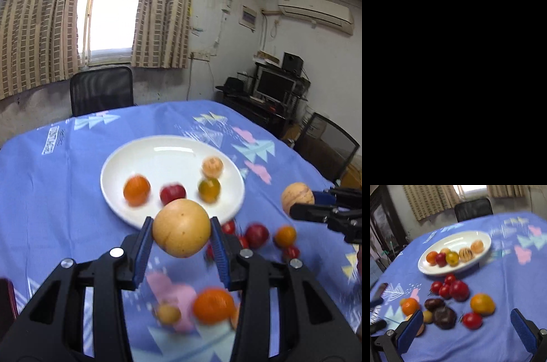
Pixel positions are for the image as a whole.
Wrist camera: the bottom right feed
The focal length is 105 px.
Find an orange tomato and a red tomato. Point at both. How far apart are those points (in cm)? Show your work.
Orange tomato: at (482, 304), depth ~ 15.9 cm
Red tomato: at (472, 320), depth ~ 15.2 cm
Difference across the image ~ 2.9 cm
Depth difference = 15.9 - 15.2 = 0.7 cm
Straight-line distance = sqrt(difference across the image**2 + depth difference**2) = sqrt(2.9**2 + 0.7**2) = 3.0 cm
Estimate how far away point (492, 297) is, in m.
0.19
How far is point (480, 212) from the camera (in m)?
0.98
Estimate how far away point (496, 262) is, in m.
0.26
